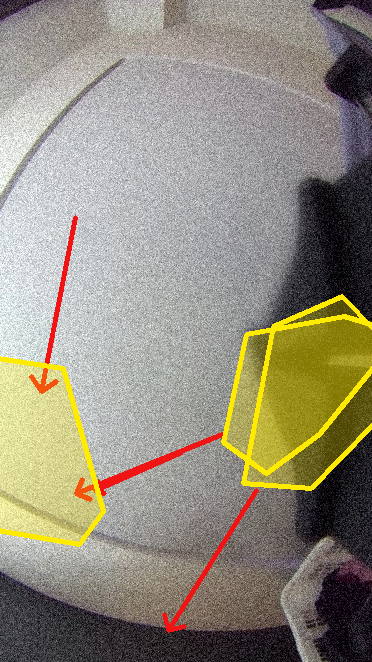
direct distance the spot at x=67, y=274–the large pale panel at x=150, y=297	24.2 centimeters.
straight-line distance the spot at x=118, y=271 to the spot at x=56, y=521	79.5 centimeters.
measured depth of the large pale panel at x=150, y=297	66.2 centimeters.
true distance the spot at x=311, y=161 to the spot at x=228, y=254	52.6 centimeters.
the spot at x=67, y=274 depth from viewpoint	64.6 centimeters.
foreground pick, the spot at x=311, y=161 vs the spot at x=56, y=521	The spot at x=56, y=521.
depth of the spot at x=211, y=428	65.3 centimeters.
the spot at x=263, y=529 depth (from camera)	63.8 centimeters.
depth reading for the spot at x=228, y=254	68.1 centimeters.
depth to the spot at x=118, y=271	65.8 centimeters.
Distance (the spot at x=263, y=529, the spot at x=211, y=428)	42.5 centimeters.
